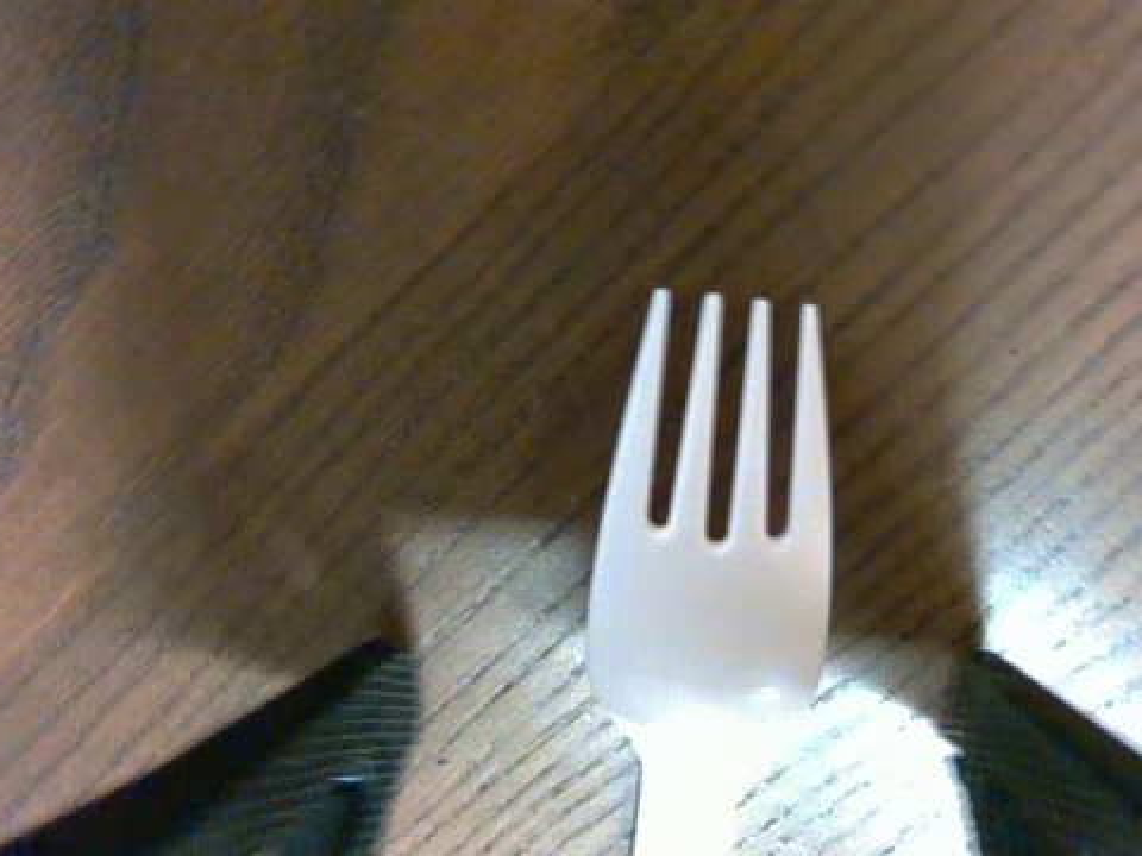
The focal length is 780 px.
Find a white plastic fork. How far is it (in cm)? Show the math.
Location: (710, 607)
Edge pixels: (595, 567), (830, 589)
Size in pixels = sqrt((830 - 595)^2 + (589 - 567)^2) = 236 px
Real size: about 2.7 cm
Depth = focal length * real size / size in pixels = 780 * 2.7 / 236 = 8.9 cm
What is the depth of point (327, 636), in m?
0.10
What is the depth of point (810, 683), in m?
0.09
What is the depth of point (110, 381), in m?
0.09
